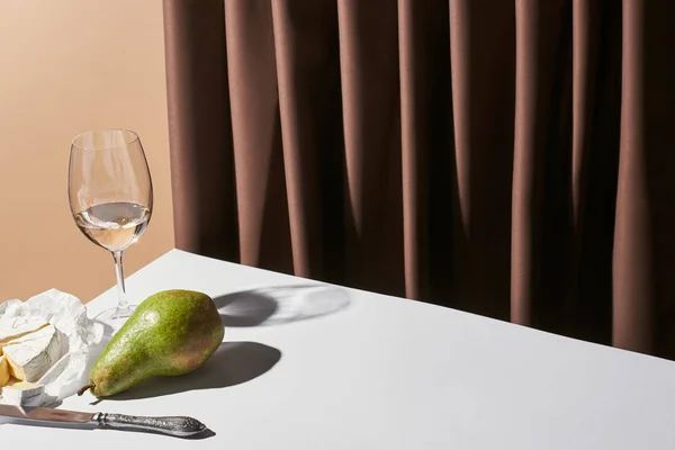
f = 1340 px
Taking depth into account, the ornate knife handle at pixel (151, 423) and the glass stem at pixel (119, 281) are 0.22 meters apart.
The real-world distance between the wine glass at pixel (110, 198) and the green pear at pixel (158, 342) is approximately 0.17 meters.
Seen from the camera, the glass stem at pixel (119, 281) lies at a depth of 1.27 meters.
